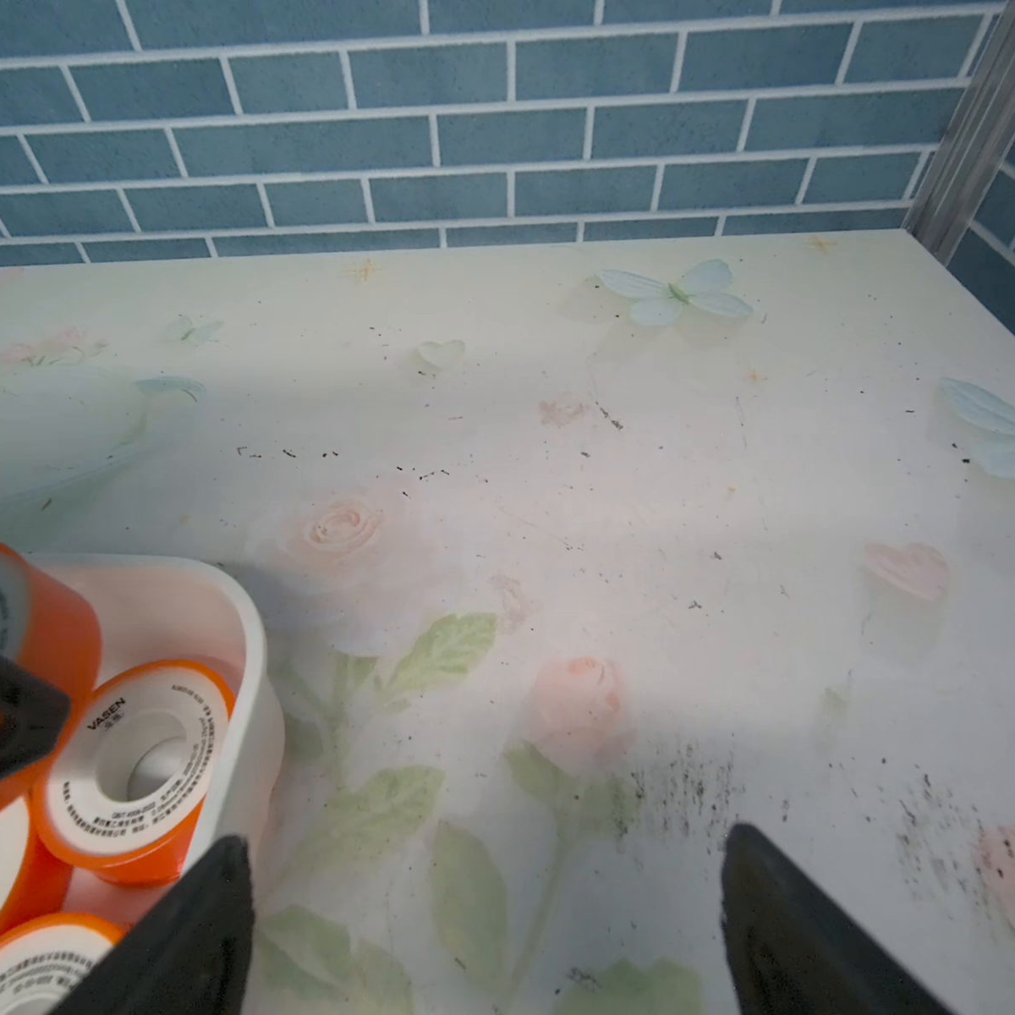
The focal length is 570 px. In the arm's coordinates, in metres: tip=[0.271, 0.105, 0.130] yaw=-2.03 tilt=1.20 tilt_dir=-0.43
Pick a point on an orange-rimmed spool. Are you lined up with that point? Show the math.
Orange-rimmed spool: pixel (26, 970)
Going straight down, the gripper lands at: (502, 964)
Gap right in the image ≈ -0.137 m
Gap up in the image ≈ -0.007 m
Image right, in the arm's axes = (cos(yaw), sin(yaw)) = (cos(-2.03), sin(-2.03)) = (-0.443, -0.896)
Image up, in the arm's axes = (-sin(yaw), cos(yaw)) = (0.896, -0.443)
Move = gap right * image right + gap up * image up = -0.137 * (-0.443, -0.896) + (-0.007) * (0.896, -0.443) = (0.054, 0.126) m
Target = tip + move = (0.271, 0.105) + (0.054, 0.126) = (0.325, 0.231) m
Distance to move = sqrt(0.054^2 + 0.126^2) = 0.137 m
Lined up (within 0.02 m)? 0.137 >= 0.02, so no
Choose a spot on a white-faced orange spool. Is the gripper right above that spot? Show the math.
White-faced orange spool: pixel (122, 787)
Going straight down, the gripper lands at: (502, 964)
Gap right in the image ≈ -0.139 m
Gap up in the image ≈ 0.047 m
Image right, in the arm's axes = (cos(yaw), sin(yaw)) = (cos(-2.03), sin(-2.03)) = (-0.443, -0.896)
Image up, in the arm's axes = (-sin(yaw), cos(yaw)) = (0.896, -0.443)
Move = gap right * image right + gap up * image up = -0.139 * (-0.443, -0.896) + 0.047 * (0.896, -0.443) = (0.104, 0.104) m
Target = tip + move = (0.271, 0.105) + (0.104, 0.104) = (0.375, 0.209) m
Distance to move = sqrt(0.104^2 + 0.104^2) = 0.147 m
Lined up (within 0.02 m)? 0.147 >= 0.02, so no
